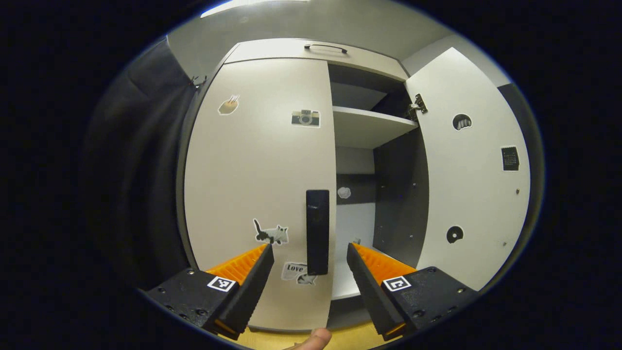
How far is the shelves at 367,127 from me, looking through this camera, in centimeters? 35.7
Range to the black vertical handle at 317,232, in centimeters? 18.9
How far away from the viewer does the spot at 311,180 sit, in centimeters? 22.7
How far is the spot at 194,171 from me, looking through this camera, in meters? 0.199
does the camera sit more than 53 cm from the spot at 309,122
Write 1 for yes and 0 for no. 0
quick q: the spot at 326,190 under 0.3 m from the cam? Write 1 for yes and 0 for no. 1
